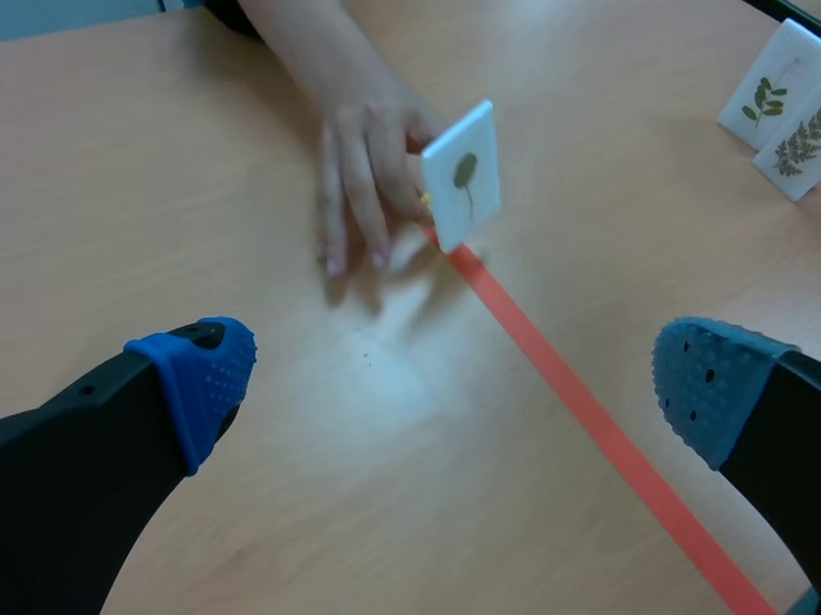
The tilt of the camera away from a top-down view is 32 deg.
